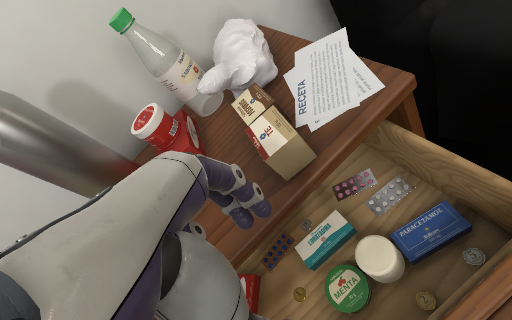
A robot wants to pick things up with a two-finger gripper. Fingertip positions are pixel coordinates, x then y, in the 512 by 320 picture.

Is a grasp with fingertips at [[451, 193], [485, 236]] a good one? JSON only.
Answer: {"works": false, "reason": "slips"}

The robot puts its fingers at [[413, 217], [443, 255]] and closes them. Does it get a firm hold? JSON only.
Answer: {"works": true}

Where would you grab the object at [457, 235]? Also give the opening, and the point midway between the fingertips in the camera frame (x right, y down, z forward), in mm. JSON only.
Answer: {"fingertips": [[413, 215], [448, 255]], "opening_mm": 68, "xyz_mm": [245, 105, 398]}

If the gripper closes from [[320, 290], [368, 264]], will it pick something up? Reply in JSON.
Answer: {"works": false, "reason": "blocked"}

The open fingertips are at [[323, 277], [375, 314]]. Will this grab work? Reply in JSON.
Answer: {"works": true}

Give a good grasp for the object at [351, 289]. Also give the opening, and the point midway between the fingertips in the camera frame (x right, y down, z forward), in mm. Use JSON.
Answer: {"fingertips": [[323, 279], [377, 307]], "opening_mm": 85, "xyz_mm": [138, 198, 421]}

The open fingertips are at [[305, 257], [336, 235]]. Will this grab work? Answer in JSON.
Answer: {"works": false, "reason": "too_narrow"}

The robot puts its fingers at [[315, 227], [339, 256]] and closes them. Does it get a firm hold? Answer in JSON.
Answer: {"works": true}

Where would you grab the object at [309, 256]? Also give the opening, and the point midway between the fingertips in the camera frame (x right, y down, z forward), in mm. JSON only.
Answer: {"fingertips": [[315, 223], [341, 259]], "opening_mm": 76, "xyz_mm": [122, 136, 477]}

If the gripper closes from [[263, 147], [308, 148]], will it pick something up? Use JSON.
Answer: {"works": false, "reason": "finger_hits_object"}

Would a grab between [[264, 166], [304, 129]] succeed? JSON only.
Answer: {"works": true}

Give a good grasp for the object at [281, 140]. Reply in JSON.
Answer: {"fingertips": [[260, 161], [302, 125]]}

